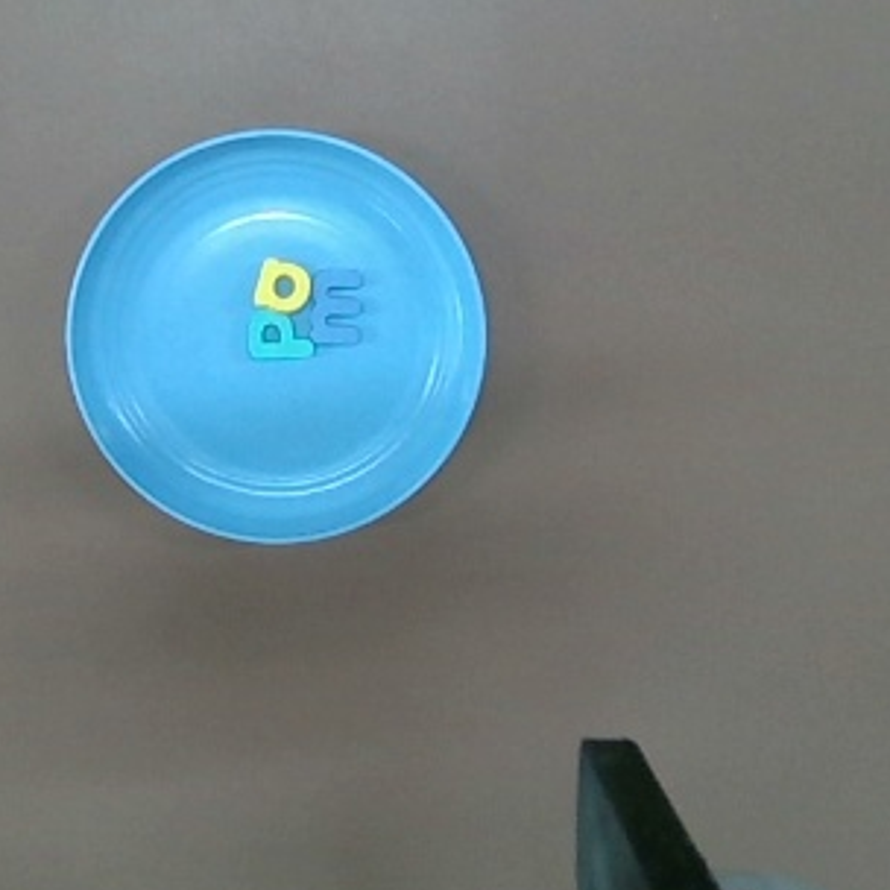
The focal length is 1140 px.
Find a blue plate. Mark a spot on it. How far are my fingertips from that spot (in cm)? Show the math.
Where the fingertips would meet: pixel (248, 766), depth ≈ 16.4 cm
Blue plate: pixel (273, 341), depth ≈ 54.9 cm
Forward = object depth - fingertip depth = 54.9 - 16.4 = 38.5 cm
Right of the fingertips ≈ -1.2 cm
Down from the fingertips ≈ -6.1 cm
Distance = sqrt(forward^2 + right^2 + down^2) = sqrt(38.5^2 + (-1.2)^2 + (-6.1)^2) = 39.0 cm
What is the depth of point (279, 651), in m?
0.581
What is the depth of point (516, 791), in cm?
59.6
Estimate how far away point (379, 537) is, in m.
0.573
